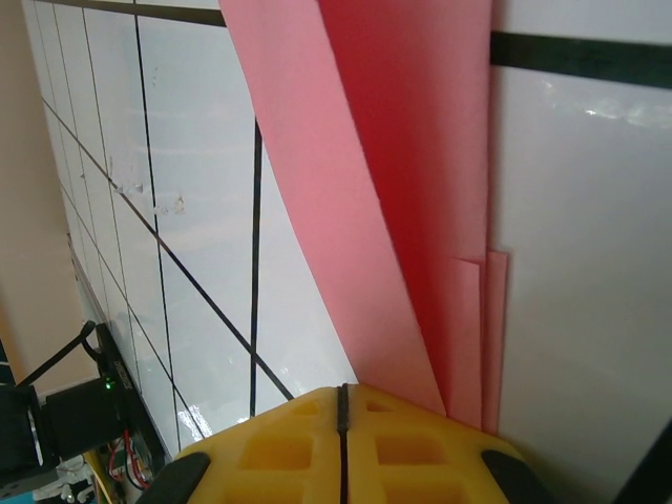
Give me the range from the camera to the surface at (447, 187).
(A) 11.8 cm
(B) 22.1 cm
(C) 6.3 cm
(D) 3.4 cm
(C) 6.3 cm
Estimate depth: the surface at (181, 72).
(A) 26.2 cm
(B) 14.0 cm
(B) 14.0 cm
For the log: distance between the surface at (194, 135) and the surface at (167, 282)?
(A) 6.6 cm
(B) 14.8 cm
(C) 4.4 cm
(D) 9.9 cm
(D) 9.9 cm
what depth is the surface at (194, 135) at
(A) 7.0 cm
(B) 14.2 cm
(B) 14.2 cm
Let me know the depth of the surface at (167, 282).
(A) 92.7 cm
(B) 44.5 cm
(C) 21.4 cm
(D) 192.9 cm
(C) 21.4 cm
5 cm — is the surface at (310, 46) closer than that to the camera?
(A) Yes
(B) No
(B) No
